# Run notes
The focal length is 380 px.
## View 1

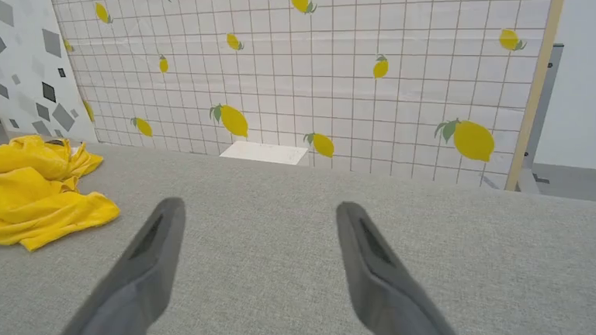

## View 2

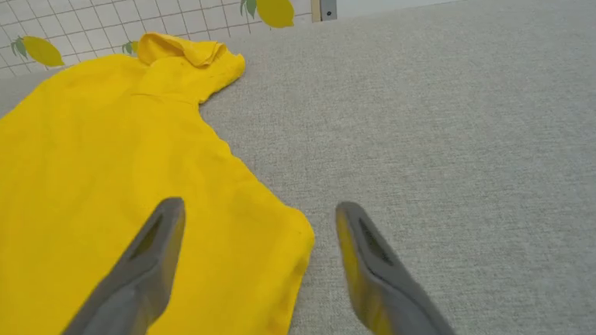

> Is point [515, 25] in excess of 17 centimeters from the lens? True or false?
true
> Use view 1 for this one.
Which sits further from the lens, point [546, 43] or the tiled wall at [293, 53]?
the tiled wall at [293, 53]
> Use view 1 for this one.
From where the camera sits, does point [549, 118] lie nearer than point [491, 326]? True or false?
false
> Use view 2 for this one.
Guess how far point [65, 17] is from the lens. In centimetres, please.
83.0 centimeters
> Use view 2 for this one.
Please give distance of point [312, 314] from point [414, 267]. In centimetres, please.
5.0 centimeters
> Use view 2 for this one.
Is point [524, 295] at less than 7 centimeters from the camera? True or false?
false
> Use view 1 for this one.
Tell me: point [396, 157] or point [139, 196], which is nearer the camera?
point [139, 196]
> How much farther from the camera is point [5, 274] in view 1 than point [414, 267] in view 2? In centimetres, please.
12.2 centimeters
